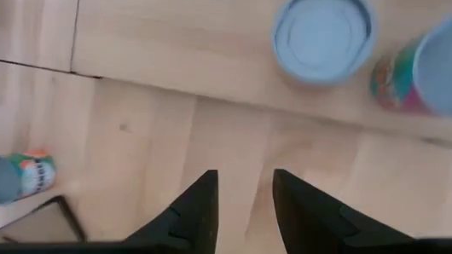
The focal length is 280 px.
Input: Image-space vertical direction of the green-and-red labelled can at (16,174) relative to the red-and-green-labelled can at (394,88): up or down?
Output: Down.
Input: Is the green-and-red labelled can at (16,174) farther left than the robot hand?
Output: Yes.
Input: In the picture, would the green-and-red labelled can at (16,174) be moved right or left to get to the red-and-green-labelled can at (394,88)?
Output: Right.
Input: When the green-and-red labelled can at (16,174) is the comparison point, does the red-and-green-labelled can at (394,88) sit farther from the camera or closer to it?
Output: Closer.
